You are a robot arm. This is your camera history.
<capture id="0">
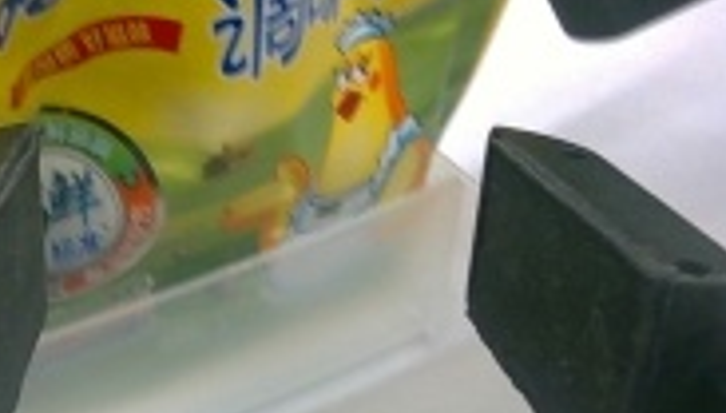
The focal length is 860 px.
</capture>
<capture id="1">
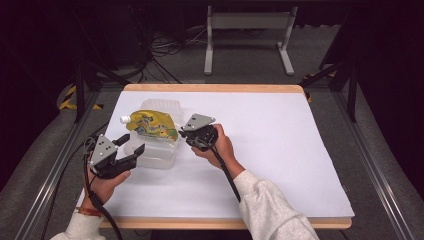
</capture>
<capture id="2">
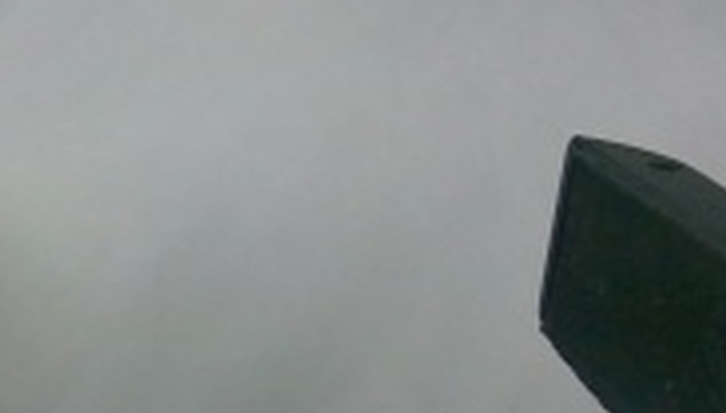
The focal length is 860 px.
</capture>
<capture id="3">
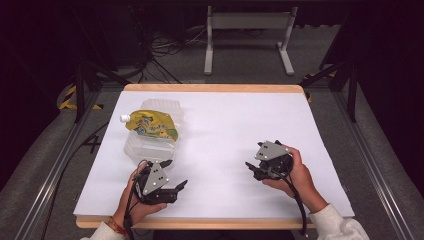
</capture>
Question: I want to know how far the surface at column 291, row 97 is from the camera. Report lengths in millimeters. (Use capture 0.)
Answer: 171 mm

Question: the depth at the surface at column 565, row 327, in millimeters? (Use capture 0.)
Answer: 95 mm

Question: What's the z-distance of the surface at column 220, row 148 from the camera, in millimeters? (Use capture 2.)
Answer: 221 mm

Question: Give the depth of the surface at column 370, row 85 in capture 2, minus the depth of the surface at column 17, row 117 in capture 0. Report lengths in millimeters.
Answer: 88 mm

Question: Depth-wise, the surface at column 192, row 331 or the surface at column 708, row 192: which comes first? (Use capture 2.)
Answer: The surface at column 708, row 192

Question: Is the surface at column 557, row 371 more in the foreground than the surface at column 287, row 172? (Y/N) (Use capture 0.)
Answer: Y

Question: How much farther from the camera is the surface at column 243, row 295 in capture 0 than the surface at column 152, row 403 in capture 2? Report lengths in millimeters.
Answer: 30 mm

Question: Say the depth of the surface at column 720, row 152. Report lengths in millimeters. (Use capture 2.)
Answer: 212 mm

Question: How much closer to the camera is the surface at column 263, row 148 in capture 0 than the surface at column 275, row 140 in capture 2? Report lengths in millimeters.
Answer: 47 mm

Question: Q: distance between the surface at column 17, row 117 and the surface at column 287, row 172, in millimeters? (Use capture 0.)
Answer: 60 mm

